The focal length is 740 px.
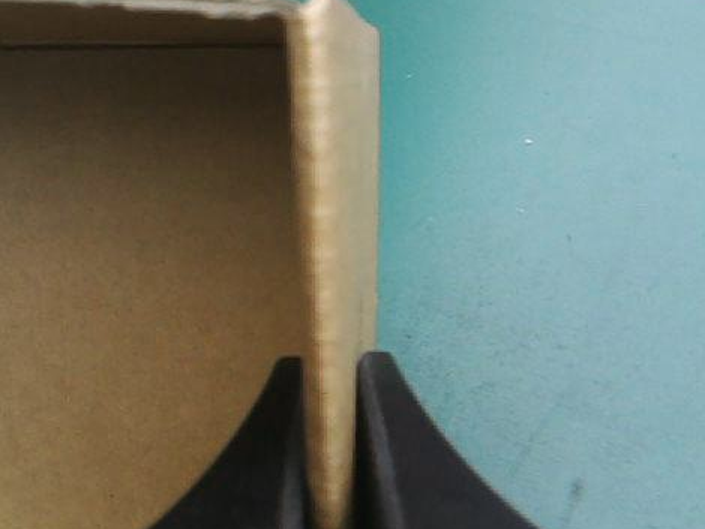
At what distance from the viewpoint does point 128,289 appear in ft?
0.566

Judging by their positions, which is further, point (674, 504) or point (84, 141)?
point (674, 504)

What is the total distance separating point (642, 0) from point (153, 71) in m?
0.464

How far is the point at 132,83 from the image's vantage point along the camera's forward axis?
16.5cm

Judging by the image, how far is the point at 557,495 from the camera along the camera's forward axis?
1.349 feet

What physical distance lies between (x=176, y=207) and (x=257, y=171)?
0.021m

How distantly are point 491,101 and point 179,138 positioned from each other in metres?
0.378

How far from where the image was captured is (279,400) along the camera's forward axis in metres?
0.102

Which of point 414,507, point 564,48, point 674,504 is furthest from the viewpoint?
point 564,48

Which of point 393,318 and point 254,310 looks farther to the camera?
point 393,318

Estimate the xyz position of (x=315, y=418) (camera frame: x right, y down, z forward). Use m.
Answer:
(-0.005, 0.020, 0.096)

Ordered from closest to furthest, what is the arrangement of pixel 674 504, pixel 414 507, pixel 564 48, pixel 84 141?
pixel 414 507 → pixel 84 141 → pixel 674 504 → pixel 564 48

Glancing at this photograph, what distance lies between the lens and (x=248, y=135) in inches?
6.55

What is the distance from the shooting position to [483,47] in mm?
527

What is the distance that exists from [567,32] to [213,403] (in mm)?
441

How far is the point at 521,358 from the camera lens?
0.440m

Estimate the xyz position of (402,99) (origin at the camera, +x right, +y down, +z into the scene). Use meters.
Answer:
(0.036, -0.117, 0.518)

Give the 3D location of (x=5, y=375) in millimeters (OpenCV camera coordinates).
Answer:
(-83, 26, 177)

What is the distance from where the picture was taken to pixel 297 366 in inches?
4.52

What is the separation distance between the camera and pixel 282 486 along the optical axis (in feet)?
0.270

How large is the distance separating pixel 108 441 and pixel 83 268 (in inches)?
1.63

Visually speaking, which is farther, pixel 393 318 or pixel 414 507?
pixel 393 318

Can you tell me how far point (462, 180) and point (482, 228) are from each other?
1.45 inches
